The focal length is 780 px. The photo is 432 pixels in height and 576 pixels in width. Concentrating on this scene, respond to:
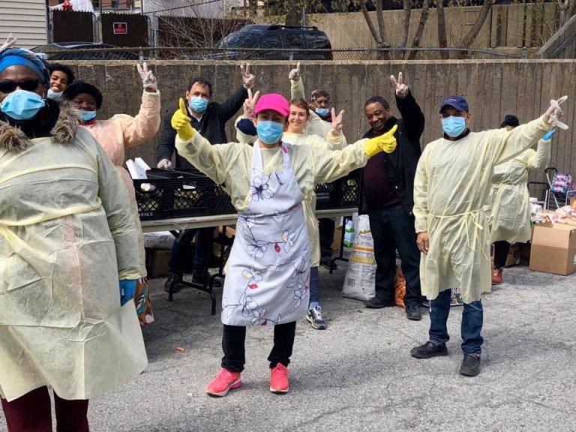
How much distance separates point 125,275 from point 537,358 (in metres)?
3.47

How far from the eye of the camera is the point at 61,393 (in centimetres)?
314

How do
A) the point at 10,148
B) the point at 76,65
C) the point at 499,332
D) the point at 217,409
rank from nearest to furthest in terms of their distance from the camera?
the point at 10,148
the point at 217,409
the point at 499,332
the point at 76,65

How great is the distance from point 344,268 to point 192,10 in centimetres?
1614

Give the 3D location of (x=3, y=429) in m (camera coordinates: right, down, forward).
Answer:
(-1.58, 1.18, 4.33)

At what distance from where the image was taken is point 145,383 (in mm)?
5020

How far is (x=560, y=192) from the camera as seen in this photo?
11.3 m

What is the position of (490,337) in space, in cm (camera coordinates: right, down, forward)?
(160, 96, 619)

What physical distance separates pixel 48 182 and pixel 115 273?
1.56 feet

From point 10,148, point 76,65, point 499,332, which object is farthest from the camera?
point 76,65

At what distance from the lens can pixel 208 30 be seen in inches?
694

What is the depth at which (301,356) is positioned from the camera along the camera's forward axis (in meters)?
5.64

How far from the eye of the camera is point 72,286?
3150 mm

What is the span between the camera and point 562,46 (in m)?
13.8

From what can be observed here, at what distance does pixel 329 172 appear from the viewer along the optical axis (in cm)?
486

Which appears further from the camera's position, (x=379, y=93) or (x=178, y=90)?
(x=379, y=93)

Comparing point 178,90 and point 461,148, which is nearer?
point 461,148

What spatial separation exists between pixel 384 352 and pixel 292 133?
2.06 meters

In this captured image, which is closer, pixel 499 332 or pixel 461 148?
pixel 461 148

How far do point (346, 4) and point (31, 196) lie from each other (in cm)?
2210

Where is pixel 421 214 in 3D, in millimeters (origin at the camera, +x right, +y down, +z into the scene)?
(956, -13, 5586)

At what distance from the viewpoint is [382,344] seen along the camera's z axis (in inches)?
234

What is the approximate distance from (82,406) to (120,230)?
777mm
